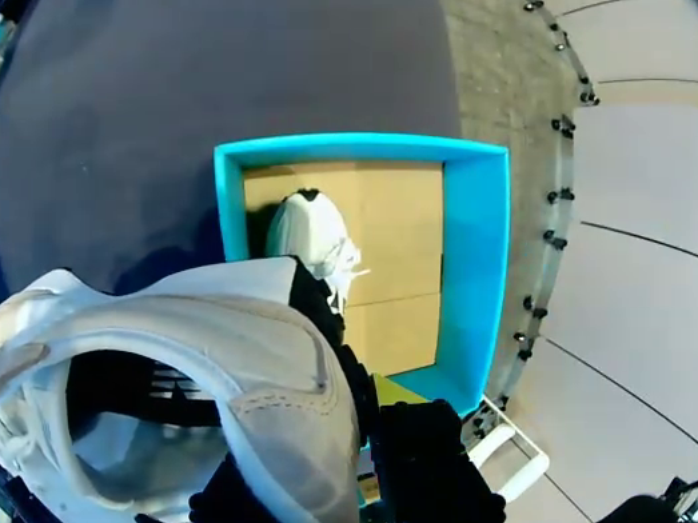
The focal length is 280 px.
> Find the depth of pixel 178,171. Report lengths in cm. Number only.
30.7
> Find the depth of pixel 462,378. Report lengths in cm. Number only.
39.8
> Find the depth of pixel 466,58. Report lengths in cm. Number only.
111.2
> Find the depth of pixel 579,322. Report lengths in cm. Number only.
130.2
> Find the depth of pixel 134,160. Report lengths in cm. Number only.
28.2
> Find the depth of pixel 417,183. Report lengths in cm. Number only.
38.9
